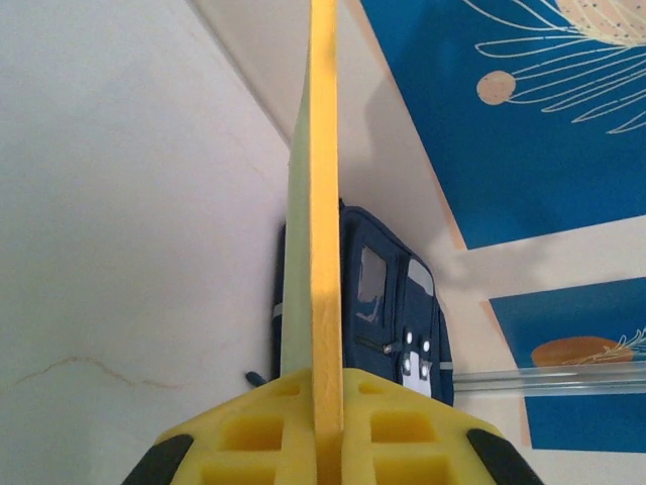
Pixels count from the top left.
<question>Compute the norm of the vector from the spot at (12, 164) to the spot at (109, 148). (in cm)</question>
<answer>5.8 cm</answer>
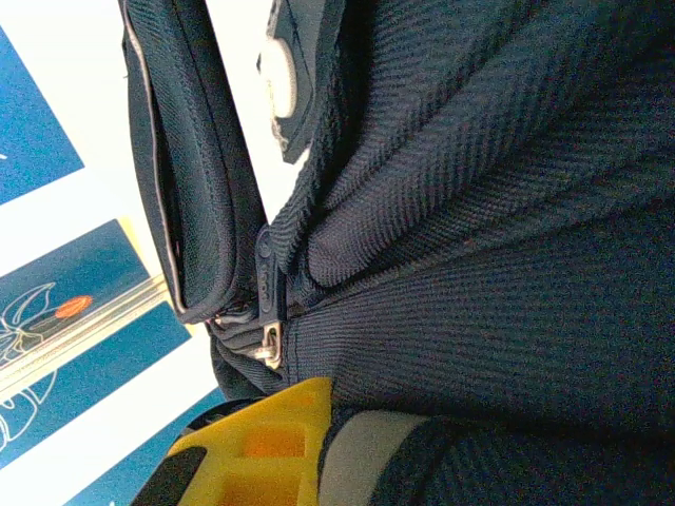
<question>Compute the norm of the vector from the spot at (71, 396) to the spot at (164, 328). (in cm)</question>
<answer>19.1 cm</answer>
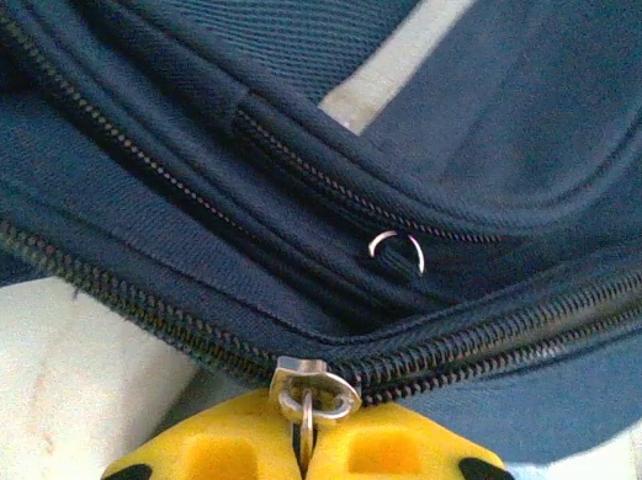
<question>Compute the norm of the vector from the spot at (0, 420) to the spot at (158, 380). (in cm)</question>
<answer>5.2 cm</answer>
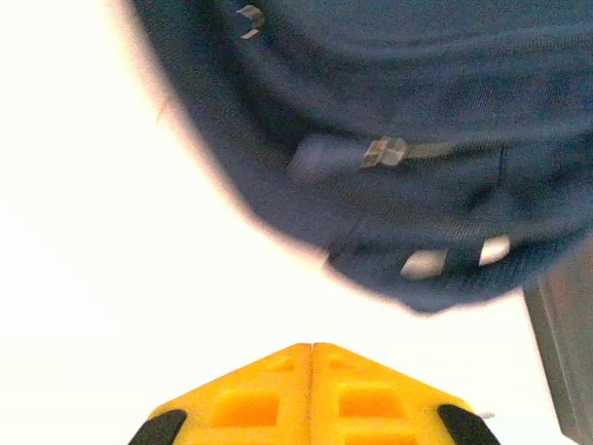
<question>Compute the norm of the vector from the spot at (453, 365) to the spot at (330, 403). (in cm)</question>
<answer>24.0 cm</answer>
